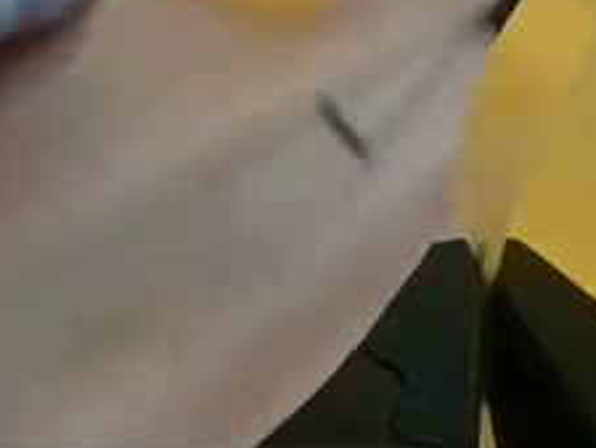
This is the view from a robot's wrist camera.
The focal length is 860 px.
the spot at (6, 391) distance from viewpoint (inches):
14.5
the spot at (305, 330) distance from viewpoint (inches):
17.6
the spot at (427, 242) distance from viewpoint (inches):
20.5
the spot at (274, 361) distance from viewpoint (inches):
16.9
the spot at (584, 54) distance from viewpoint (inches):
3.5
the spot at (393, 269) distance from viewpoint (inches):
19.5
